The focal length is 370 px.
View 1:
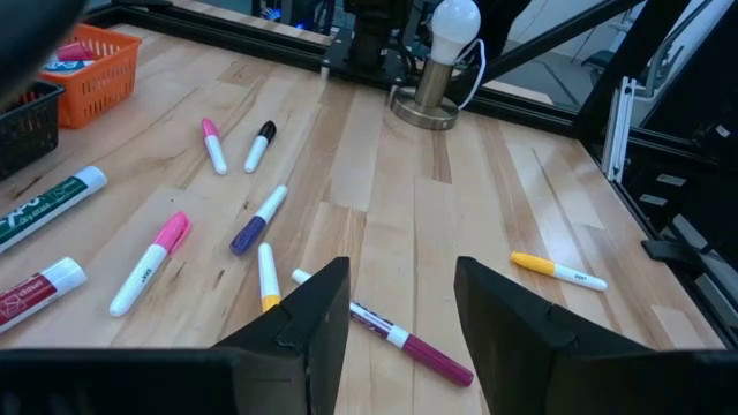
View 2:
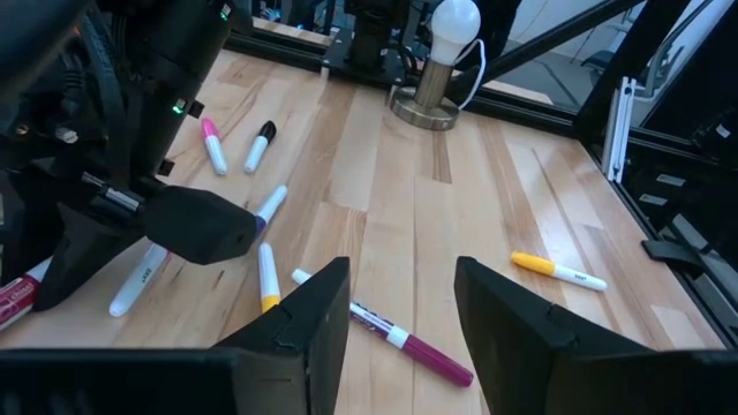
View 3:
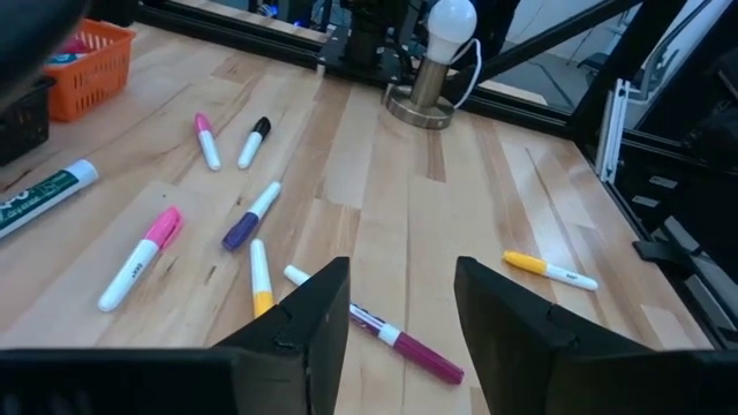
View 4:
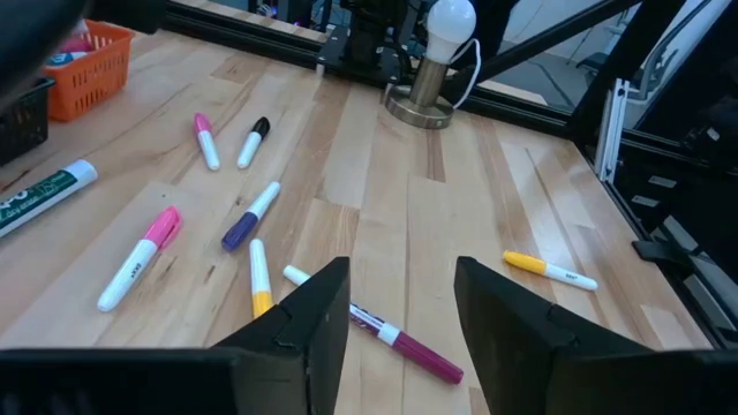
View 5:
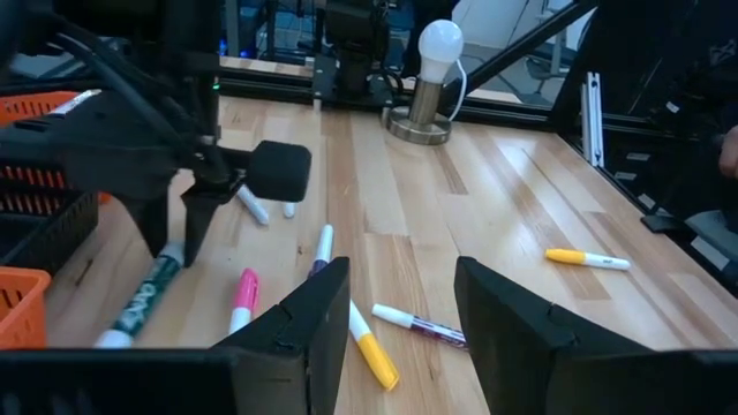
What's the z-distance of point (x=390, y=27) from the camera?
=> 540 millimeters.
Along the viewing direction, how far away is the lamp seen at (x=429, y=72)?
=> 502 millimeters.
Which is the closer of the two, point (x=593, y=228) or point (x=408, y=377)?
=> Point (x=408, y=377).
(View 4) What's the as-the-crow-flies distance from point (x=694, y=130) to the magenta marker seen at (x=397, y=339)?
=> 701 millimeters.
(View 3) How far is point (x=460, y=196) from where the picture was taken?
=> 398 millimeters.
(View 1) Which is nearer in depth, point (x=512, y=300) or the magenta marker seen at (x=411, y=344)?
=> Point (x=512, y=300).
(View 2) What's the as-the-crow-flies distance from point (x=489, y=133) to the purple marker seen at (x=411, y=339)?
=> 386 millimeters.
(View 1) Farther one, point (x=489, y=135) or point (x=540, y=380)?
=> Point (x=489, y=135).
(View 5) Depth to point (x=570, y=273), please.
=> 352 millimeters.
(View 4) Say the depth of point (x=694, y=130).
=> 632 millimeters.
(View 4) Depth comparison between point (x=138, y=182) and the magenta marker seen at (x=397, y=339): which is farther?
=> Point (x=138, y=182).
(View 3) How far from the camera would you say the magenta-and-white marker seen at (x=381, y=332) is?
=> 241 millimeters.
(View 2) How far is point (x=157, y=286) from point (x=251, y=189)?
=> 118 millimeters.
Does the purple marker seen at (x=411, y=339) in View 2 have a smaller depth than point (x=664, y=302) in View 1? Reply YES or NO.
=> YES.
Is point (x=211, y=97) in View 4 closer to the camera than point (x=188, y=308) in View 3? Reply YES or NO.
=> NO.
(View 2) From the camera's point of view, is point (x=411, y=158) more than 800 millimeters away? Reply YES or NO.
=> NO.
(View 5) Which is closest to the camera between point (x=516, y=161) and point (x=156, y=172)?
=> Point (x=156, y=172).
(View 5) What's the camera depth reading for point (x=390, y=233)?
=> 359 millimeters.
